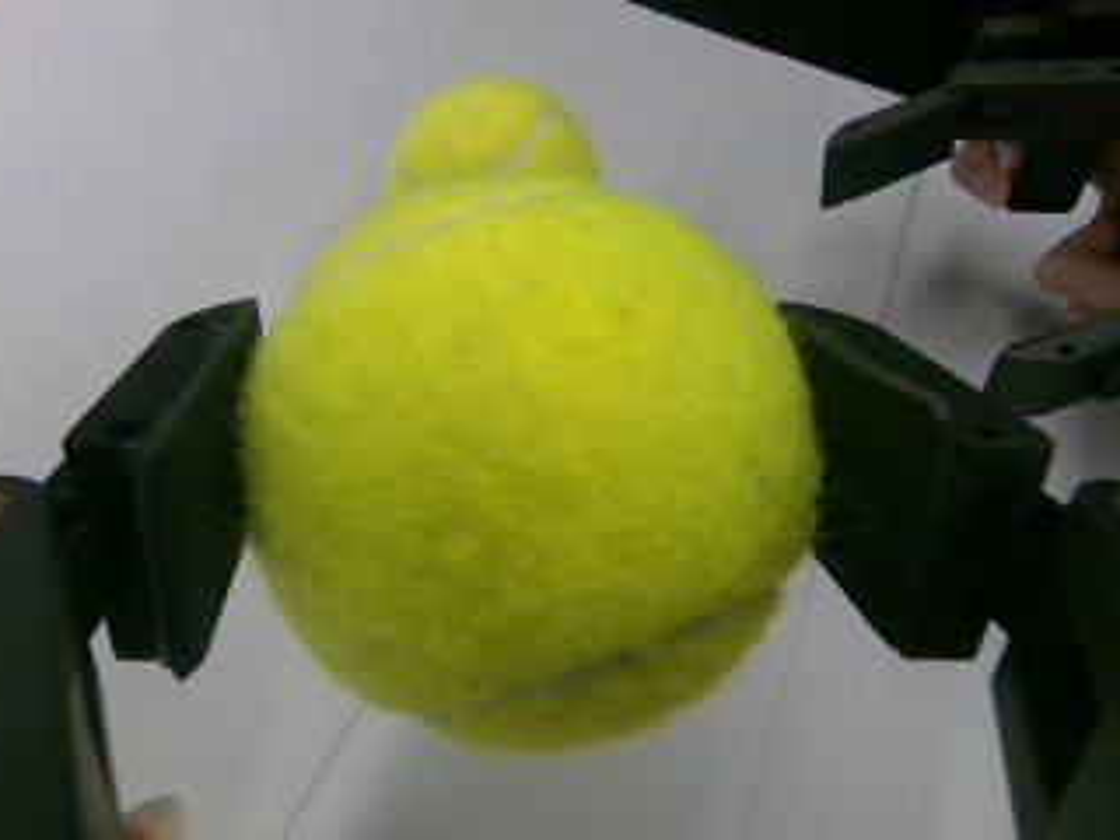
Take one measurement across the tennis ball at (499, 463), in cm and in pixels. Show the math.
Physical size ≈ 6.6 cm
Edges: (243, 463), (817, 463)
Apparent size = 817 − 243 = 574 px
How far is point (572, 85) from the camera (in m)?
0.343
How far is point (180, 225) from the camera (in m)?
0.263
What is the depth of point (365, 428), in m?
0.077
